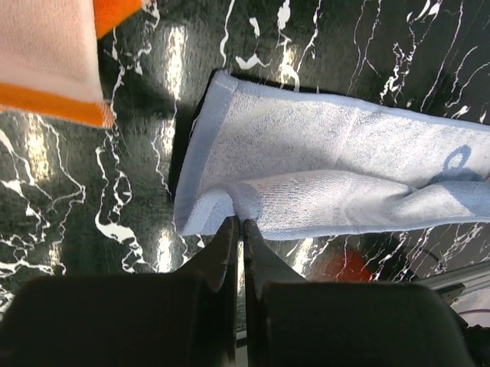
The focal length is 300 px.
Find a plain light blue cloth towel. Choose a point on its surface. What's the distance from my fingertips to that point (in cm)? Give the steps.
Where the fingertips would meet: at (242, 225), depth ~ 14.9 cm
Plain light blue cloth towel: at (308, 164), depth ~ 25.8 cm
Forward = object depth - fingertip depth = 25.8 - 14.9 = 10.9 cm
Right of the fingertips ~ 5.6 cm
Down from the fingertips ~ -3.8 cm
Straight-line distance = sqrt(forward**2 + right**2 + down**2) = sqrt(10.9**2 + 5.6**2 + (-3.8)**2) = 12.8 cm
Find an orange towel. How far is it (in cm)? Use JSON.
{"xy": [48, 47], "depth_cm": 13.4}
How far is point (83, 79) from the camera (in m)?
0.14
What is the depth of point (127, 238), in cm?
22.6
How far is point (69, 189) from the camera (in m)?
0.19
